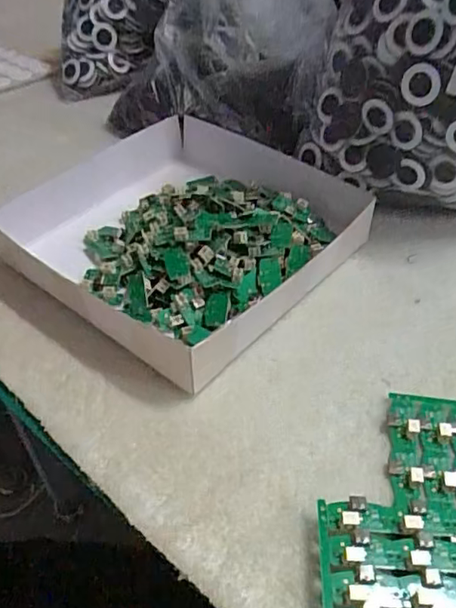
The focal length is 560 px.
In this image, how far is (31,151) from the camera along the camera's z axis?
1.774ft

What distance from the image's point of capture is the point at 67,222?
0.455 meters

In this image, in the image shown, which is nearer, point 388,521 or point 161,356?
point 388,521

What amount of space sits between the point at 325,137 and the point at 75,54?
0.326m

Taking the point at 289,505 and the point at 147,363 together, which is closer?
the point at 289,505

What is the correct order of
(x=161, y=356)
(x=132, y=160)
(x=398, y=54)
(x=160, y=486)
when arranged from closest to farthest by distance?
(x=160, y=486), (x=161, y=356), (x=398, y=54), (x=132, y=160)

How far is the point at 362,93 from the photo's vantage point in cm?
42.3

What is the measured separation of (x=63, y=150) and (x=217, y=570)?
16.20 inches

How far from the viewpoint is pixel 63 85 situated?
624 millimetres

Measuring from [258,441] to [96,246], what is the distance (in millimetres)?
206

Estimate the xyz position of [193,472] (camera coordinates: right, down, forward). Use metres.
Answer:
(-0.019, 0.093, 0.304)

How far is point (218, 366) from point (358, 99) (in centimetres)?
23.4

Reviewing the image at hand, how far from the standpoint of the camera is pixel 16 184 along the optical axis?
497mm

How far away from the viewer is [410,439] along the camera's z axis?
1.018ft

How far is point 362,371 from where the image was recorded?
0.353 metres

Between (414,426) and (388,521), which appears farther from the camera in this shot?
(414,426)

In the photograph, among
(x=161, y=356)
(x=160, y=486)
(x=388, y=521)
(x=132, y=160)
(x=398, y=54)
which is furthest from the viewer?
(x=132, y=160)

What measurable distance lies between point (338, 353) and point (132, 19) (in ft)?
1.448

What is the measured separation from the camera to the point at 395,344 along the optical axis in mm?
370

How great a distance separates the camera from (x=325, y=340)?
0.374 metres

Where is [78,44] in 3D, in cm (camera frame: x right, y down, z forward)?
(-16.0, -27.8, 61.3)

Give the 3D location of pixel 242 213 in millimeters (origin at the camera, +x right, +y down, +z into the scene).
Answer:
(11, -68, 421)

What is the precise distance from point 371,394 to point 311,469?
0.065 m
